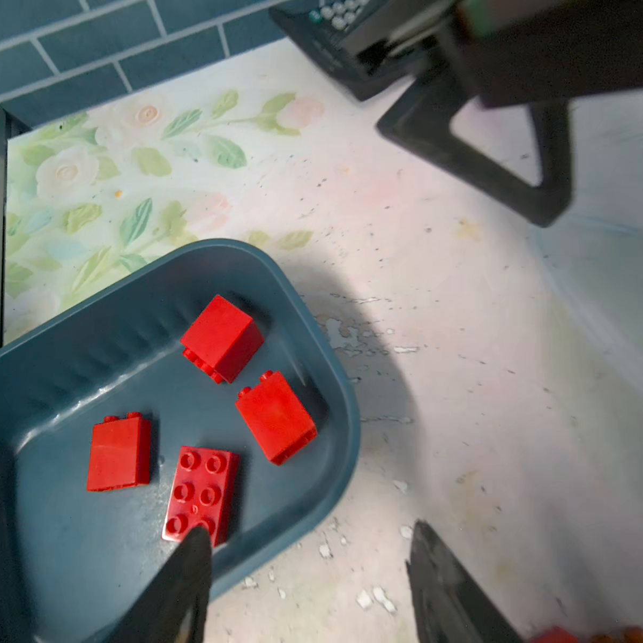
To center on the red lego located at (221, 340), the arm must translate left.
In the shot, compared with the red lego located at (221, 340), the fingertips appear lower.
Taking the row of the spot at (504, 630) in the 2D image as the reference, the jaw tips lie above it.
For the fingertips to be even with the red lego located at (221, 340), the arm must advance 0.140 m.
